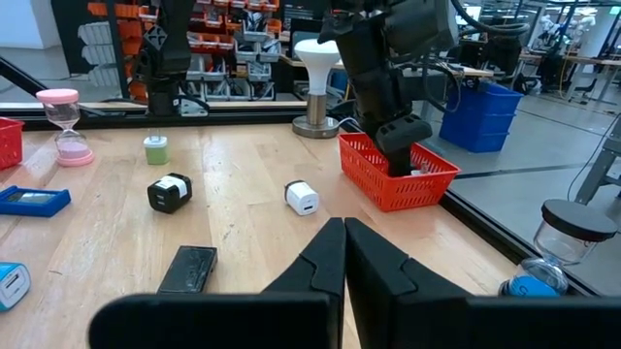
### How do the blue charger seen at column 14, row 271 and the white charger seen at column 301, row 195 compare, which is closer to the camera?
The blue charger

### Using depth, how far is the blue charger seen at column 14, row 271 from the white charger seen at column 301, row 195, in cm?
25.7 centimeters

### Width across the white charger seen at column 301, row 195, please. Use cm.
3.2 centimeters

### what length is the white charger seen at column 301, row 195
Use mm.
46 millimeters

